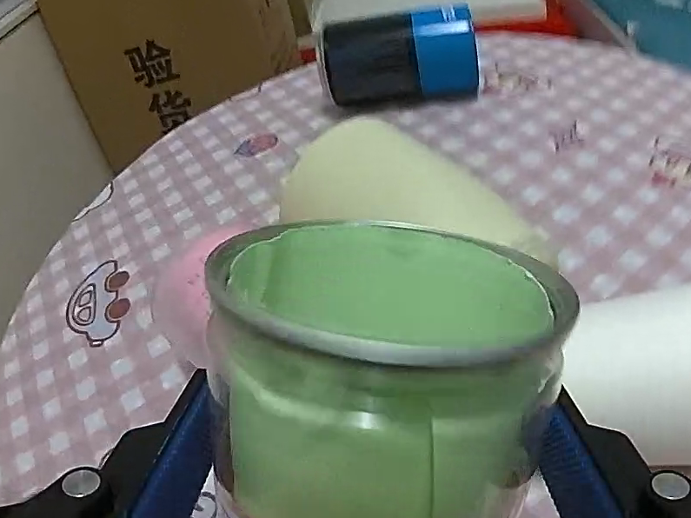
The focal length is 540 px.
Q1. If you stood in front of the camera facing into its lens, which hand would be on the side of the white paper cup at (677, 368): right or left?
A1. left

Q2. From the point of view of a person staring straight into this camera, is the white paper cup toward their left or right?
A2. left

